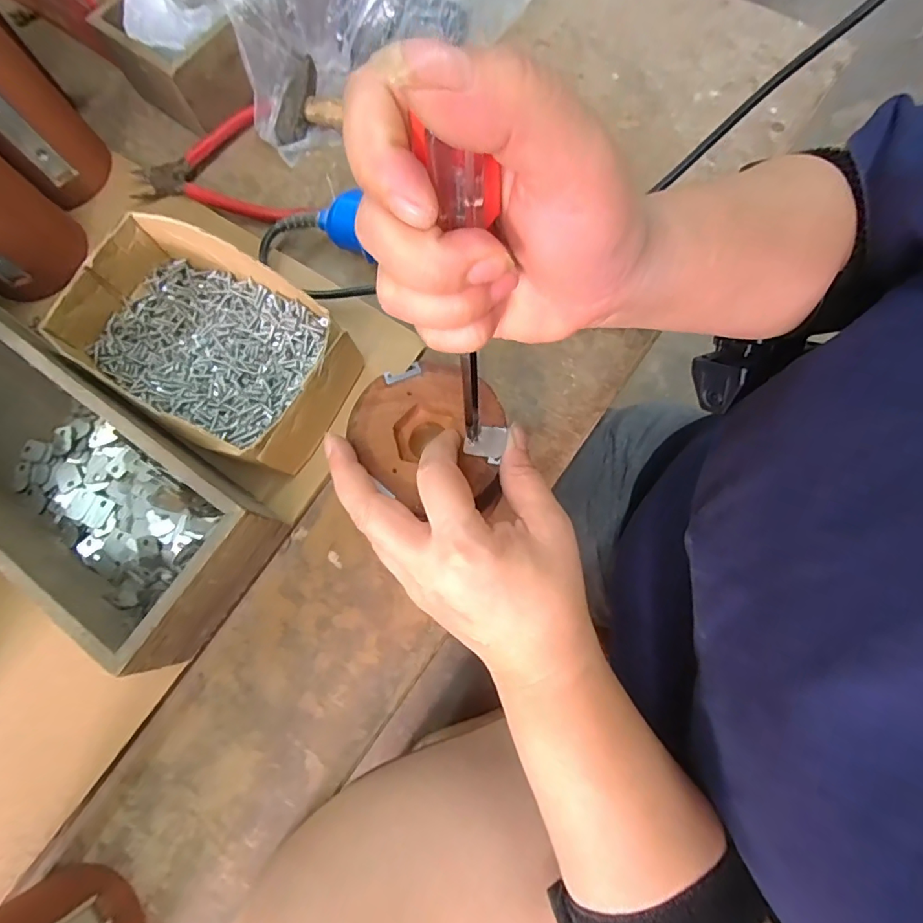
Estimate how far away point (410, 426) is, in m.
0.240
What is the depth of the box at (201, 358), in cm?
33.0
